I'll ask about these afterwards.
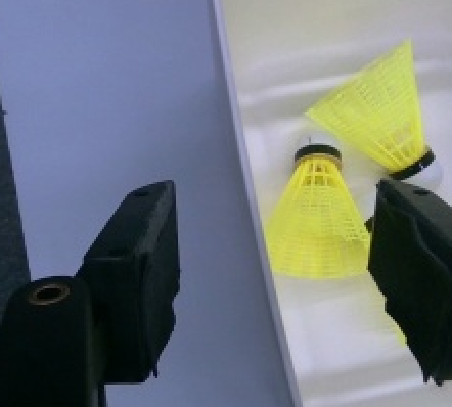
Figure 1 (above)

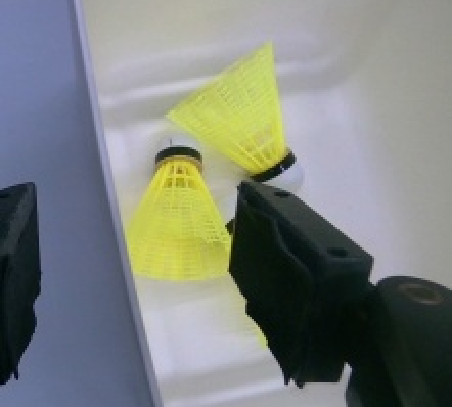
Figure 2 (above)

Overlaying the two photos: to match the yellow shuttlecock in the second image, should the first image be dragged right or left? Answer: Left
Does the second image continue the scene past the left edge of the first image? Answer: No
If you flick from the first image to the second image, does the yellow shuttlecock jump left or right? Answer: Left
